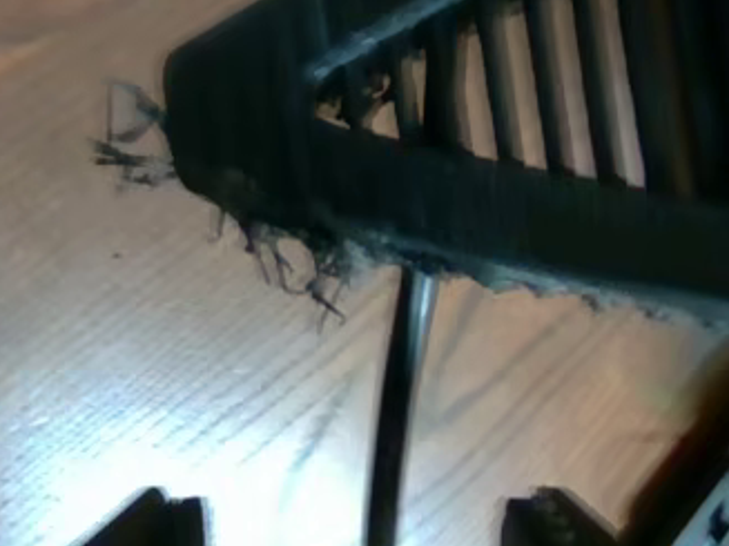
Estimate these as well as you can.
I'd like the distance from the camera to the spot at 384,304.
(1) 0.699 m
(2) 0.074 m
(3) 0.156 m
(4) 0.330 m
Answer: (4) 0.330 m
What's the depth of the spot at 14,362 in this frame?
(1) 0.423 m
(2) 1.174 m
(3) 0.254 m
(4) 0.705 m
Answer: (3) 0.254 m
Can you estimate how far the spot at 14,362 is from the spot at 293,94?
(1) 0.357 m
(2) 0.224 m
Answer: (2) 0.224 m
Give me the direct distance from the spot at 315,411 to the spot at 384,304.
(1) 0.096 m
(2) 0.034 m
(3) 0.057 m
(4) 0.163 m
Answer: (3) 0.057 m
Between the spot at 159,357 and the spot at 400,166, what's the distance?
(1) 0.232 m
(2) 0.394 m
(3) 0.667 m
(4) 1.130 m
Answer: (1) 0.232 m
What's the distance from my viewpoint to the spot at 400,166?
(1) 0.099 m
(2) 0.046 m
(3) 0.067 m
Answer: (3) 0.067 m
